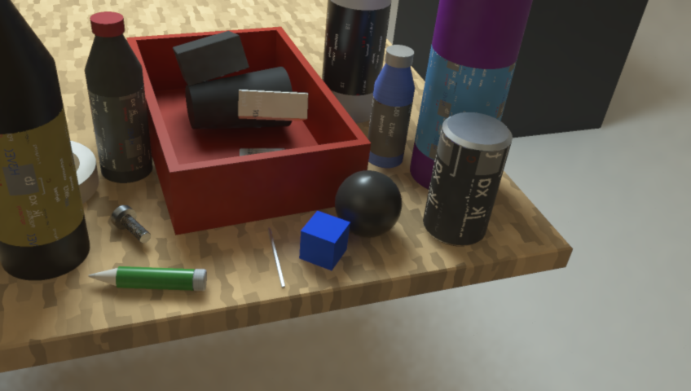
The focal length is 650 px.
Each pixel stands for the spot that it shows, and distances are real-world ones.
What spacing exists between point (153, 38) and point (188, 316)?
40.6 cm

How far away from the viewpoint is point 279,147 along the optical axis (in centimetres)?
77.1

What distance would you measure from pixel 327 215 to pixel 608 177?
1.757 m

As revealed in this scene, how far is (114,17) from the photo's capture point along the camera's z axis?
613mm

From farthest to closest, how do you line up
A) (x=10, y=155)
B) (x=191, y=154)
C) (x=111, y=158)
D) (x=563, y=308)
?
(x=563, y=308) → (x=191, y=154) → (x=111, y=158) → (x=10, y=155)

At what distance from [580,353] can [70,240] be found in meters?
1.284

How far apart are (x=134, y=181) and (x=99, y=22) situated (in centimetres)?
17.3

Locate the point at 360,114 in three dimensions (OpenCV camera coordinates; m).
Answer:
(0.019, -0.103, 0.831)

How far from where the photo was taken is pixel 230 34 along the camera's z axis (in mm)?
765

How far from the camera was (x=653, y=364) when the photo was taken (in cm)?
151.7

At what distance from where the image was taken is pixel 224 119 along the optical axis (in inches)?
29.50

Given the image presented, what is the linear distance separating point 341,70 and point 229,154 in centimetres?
17.2

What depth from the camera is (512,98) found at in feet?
7.151

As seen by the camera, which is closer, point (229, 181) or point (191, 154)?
point (229, 181)

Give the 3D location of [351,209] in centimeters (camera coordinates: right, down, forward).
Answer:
(0.6, 1.4, 61.9)

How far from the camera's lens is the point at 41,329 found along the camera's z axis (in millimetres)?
529

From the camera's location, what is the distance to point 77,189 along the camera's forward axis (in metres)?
0.561

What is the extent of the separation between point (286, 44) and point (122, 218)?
33.2cm

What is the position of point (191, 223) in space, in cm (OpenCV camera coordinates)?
(-15.0, 2.7, 63.3)

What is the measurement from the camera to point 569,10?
6.695ft

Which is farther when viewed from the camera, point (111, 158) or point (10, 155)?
point (111, 158)

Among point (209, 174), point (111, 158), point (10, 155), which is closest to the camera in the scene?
point (10, 155)

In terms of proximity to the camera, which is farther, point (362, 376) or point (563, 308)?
point (563, 308)
